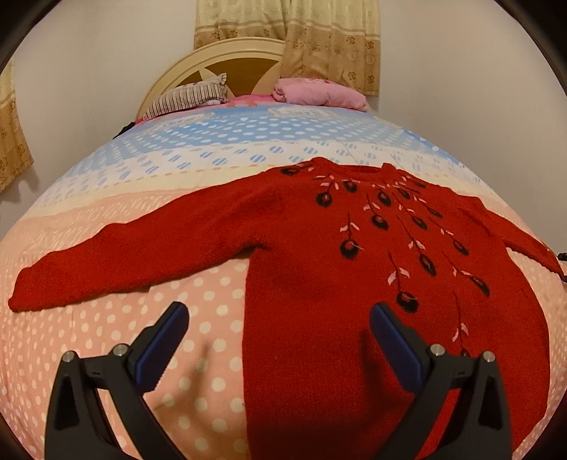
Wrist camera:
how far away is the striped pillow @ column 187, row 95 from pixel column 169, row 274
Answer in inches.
around 59.3 in
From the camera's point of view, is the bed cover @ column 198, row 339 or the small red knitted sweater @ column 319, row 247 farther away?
the small red knitted sweater
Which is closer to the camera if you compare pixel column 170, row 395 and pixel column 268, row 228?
pixel column 170, row 395
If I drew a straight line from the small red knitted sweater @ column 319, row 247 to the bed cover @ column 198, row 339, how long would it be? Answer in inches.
around 5.2 in
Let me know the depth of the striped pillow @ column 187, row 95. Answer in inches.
around 45.1 in
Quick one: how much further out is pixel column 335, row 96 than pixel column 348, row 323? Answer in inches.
around 36.2 in
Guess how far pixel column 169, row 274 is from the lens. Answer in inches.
around 7.2 in
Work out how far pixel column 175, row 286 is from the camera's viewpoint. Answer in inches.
around 7.0 in
